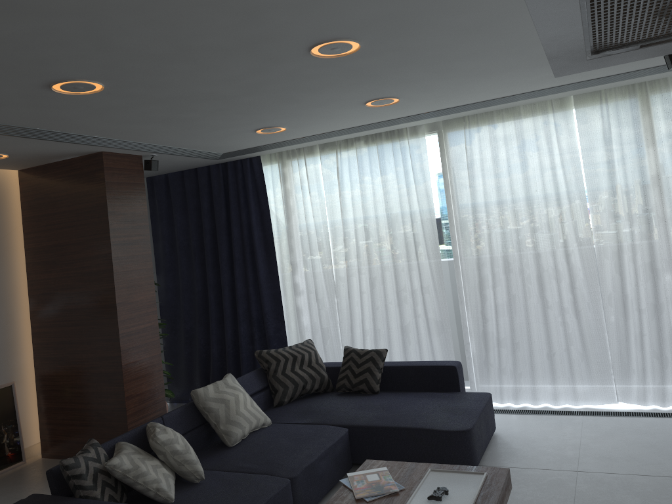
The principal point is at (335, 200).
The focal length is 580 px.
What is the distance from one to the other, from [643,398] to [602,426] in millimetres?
532

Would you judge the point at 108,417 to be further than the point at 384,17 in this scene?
Yes

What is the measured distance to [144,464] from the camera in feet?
10.2

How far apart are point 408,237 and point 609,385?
206 cm

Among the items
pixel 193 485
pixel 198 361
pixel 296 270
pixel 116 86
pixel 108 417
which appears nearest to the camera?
pixel 116 86

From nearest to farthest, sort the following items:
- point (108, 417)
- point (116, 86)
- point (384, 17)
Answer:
1. point (384, 17)
2. point (116, 86)
3. point (108, 417)

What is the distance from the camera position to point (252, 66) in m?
3.00

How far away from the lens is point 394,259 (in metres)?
5.47

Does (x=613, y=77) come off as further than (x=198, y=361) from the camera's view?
No

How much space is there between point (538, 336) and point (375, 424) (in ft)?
5.82

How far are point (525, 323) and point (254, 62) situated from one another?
3360 mm

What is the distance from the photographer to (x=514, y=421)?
462 centimetres

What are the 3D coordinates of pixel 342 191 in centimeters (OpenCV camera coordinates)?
(6, -9, 569)

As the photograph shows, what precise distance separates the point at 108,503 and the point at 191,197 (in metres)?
4.00

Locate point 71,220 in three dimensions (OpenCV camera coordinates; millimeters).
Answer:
(-2254, 170, 4946)

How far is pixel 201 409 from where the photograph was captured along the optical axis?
155 inches

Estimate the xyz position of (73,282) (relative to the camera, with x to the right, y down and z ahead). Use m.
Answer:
(-2.23, 0.70, 4.93)

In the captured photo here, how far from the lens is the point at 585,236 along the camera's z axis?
4.77 meters

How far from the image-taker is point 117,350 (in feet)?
15.5

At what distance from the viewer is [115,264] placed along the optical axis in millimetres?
4767

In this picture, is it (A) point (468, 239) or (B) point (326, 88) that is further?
(A) point (468, 239)

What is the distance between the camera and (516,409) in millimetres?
4913

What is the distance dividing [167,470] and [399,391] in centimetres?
211
